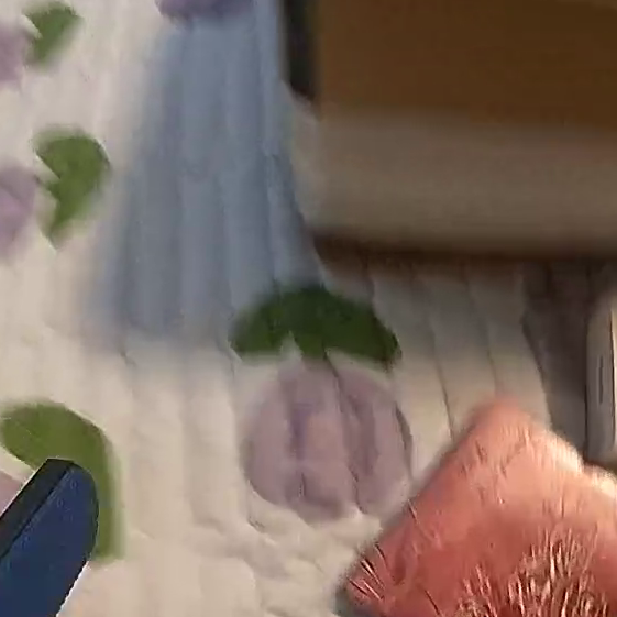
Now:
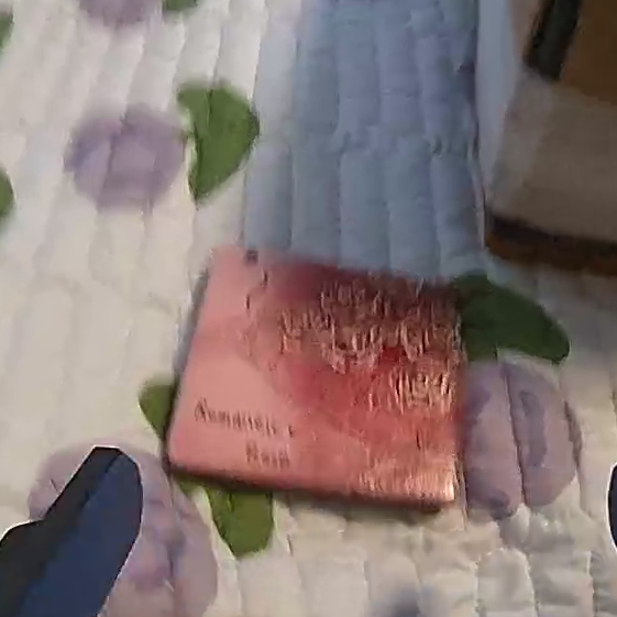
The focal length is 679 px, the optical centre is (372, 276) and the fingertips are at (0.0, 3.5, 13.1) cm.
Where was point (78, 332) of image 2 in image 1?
out of view
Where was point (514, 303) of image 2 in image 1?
[344, 309]
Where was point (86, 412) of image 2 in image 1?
out of view
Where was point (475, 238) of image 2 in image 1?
[308, 249]
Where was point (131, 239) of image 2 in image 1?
out of view
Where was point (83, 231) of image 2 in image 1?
out of view
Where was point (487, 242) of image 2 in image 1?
[319, 252]
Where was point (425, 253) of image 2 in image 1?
[260, 269]
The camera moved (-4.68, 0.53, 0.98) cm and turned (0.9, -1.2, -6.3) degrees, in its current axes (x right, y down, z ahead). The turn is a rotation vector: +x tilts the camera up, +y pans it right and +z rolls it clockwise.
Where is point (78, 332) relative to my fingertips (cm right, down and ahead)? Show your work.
In image 1: out of view, so can't triangulate
Estimated depth ≈ 16.0 cm
Right of the camera ≈ -7.4 cm
Down from the camera ≈ 1.4 cm
Offset = (right, down, depth) − fingertips = (-7.4, 1.4, 16.0) − (0.0, 3.5, 13.1) = (-7.4, -2.1, 2.9) cm
Would the fingertips close on that exact spot? no
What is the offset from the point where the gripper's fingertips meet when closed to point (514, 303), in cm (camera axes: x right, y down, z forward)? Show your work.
In image 1: (344, 309)
Lens distortion: small
With the camera's turn undone = (344, 309) rotated by (-0.9, 1.2, 6.3) degrees = (354, 317)
Disparity in x = 354 − 514 = -160 px
Pixels from centre = 354 − 372 = -18 px
Depth = (focal length × move right − pixels from centre × move ahead) ÷ disparity = (679 × (-4.68) − (-18) × 0.98) ÷ (-160) = (-3177.72 − (-17.64)) ÷ (-160) = -3160.08 ÷ (-160) = 19.8 cm
Right of the camera = (x − centre x) × depth ÷ focal length = (514 − 372) × 19.8 ÷ 679 = 4.1 cm
Down from the camera = (y − centre y) × depth ÷ focal length = (303 − 276) × 19.8 ÷ 679 = 0.8 cm
Offset = (right, down, depth) − fingertips = (4.1, 0.8, 19.8) − (0.0, 3.5, 13.1) = (4.1, -2.7, 6.7) cm
Would the fingertips close on that exact spot? no
